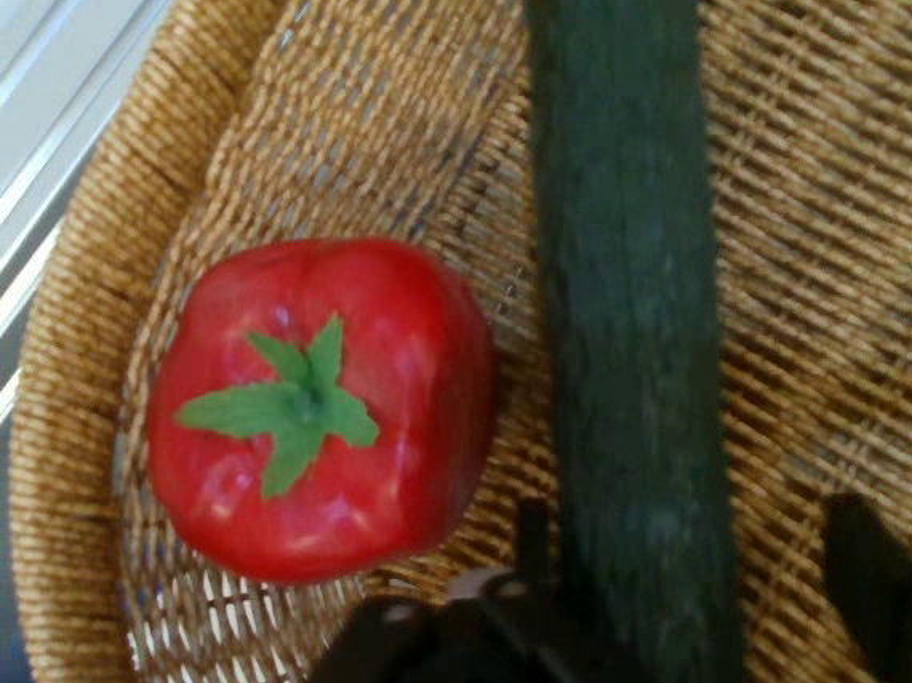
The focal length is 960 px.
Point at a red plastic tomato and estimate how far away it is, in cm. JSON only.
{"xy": [322, 405], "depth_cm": 18.9}
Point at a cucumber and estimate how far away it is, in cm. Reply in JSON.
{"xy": [620, 138], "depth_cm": 18.7}
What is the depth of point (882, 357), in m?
0.223
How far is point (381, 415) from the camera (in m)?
0.189
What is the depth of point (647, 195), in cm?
18.5
